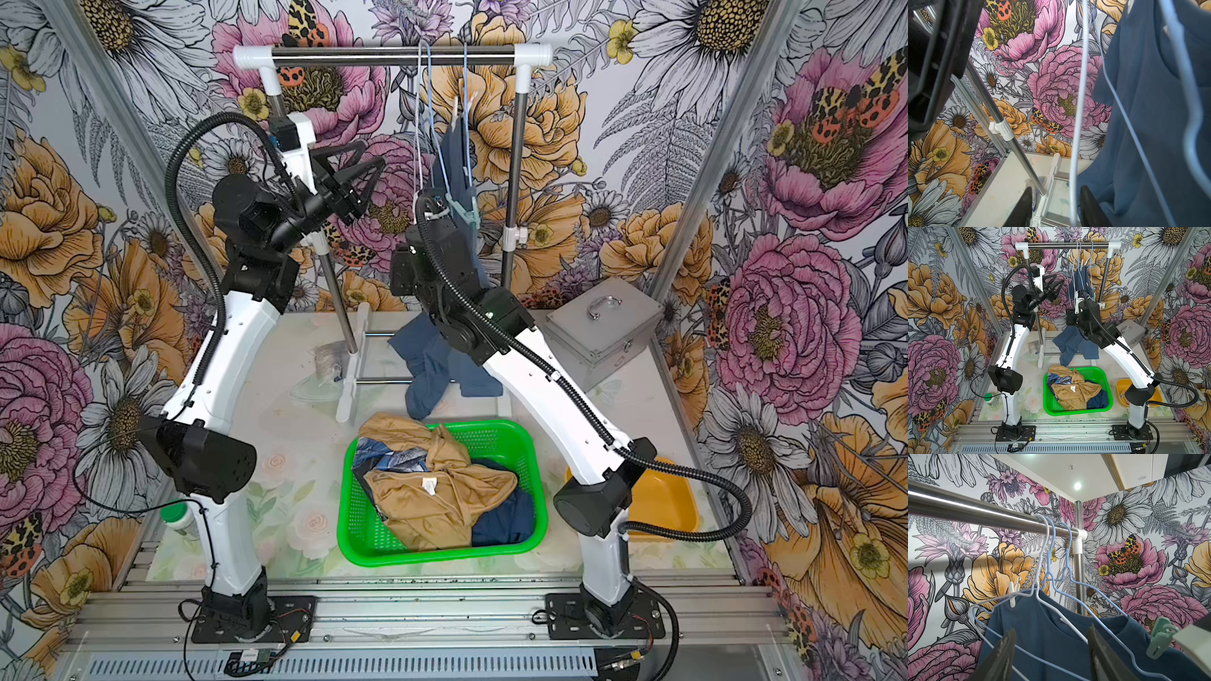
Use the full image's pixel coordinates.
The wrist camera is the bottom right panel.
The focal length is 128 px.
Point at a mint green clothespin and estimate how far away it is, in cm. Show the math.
Location: (1160, 637)
Opposite edges: (1147, 656), (1170, 621)
Apparent span = √((1170 - 1147)² + (656 - 621)²) = 42 px
Physical span ≈ 5.2 cm
Depth = focal length × physical span / apparent span = 128 × 5.2 / 42 = 15.8 cm
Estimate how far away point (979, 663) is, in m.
0.33
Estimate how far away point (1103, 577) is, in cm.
73.7
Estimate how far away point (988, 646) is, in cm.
33.7
